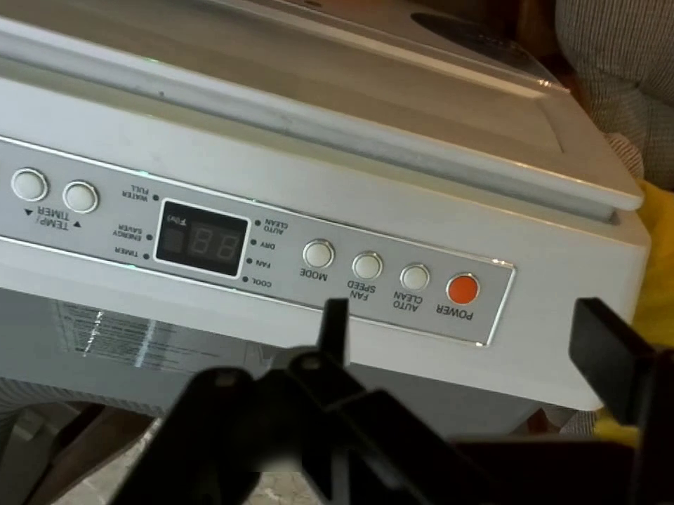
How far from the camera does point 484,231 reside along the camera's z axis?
0.255 metres

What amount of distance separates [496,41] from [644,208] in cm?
21.2

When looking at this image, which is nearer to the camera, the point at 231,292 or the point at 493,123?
the point at 231,292

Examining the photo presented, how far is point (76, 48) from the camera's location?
23.4cm

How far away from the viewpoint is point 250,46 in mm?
287

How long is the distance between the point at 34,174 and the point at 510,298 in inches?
9.42

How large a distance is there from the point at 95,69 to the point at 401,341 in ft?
0.651

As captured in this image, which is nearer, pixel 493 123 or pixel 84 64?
pixel 84 64

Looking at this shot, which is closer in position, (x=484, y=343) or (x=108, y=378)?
(x=484, y=343)

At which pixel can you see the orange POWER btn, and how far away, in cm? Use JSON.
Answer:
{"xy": [462, 289], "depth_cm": 26.6}

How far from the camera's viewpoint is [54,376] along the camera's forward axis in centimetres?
35.5

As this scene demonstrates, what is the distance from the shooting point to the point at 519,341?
0.278m

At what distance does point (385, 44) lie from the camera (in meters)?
0.348

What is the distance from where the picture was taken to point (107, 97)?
0.238 m

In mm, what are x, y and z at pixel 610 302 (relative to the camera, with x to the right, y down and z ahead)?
(149, 27, 272)

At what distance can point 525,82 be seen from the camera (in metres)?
0.370

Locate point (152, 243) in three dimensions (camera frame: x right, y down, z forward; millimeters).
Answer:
(-90, -5, 258)

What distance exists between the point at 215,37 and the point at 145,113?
7.3cm
